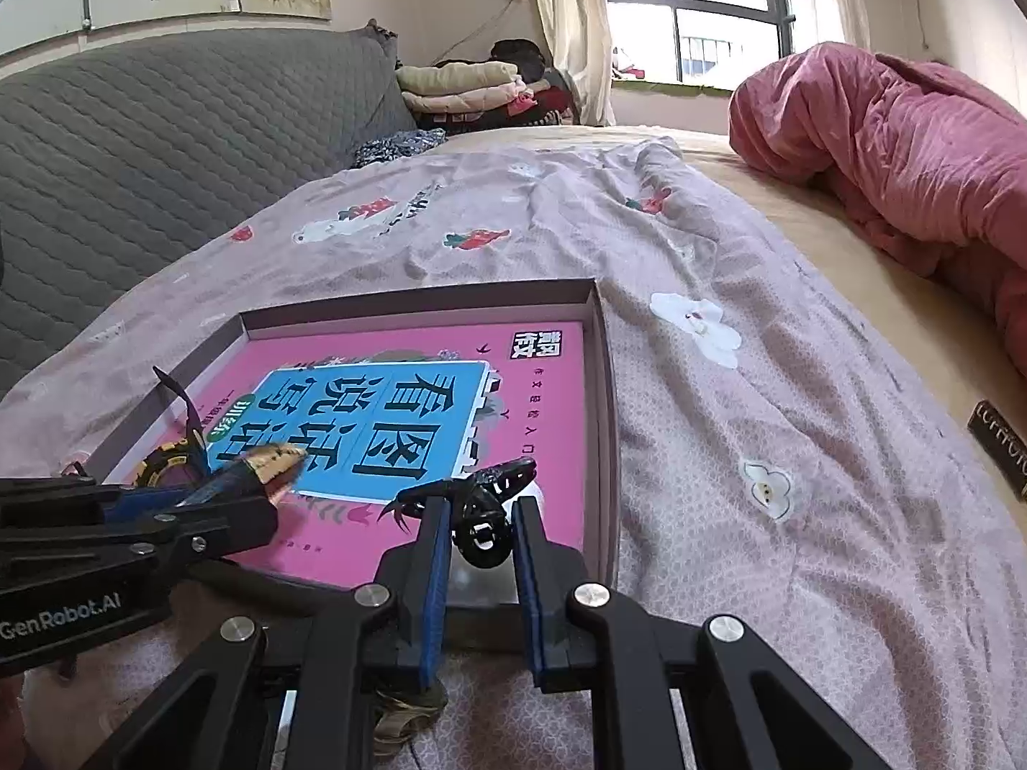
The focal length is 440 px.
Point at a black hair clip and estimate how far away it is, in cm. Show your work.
Position in the image: (485, 505)
Edges: (455, 477), (479, 568)
Size in pixels = √((479 − 455)² + (568 − 477)²) = 94 px
True size ≈ 2.7 cm
Depth = focal length × true size ÷ size in pixels = 440 × 2.7 ÷ 94 = 12.6 cm
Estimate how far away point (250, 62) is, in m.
0.792
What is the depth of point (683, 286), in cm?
33.8
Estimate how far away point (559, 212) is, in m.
0.493
